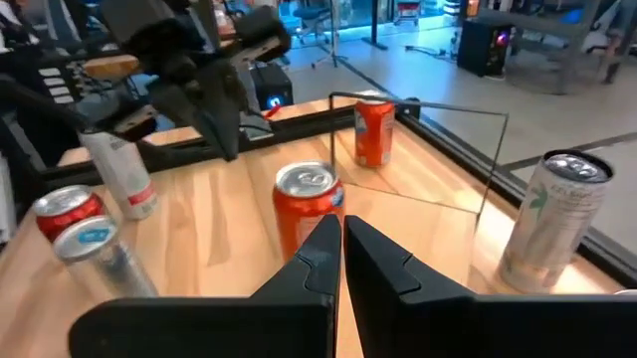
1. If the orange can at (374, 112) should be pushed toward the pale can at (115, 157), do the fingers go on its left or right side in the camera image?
Right
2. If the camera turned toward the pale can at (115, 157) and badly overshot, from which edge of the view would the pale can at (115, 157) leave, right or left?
Right
